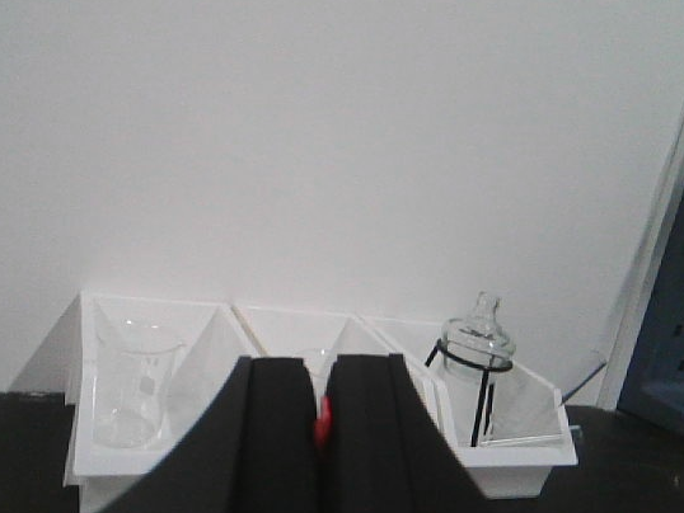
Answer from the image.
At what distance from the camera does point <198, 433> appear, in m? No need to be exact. It's about 0.09 m away.
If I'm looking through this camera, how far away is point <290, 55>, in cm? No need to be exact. It's 65 cm away.
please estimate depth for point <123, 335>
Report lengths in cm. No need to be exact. Its depth is about 63 cm.
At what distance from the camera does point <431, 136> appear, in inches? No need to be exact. 29 in.
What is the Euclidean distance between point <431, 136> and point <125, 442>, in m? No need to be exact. Just about 0.47 m.
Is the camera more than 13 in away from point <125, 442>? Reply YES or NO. YES
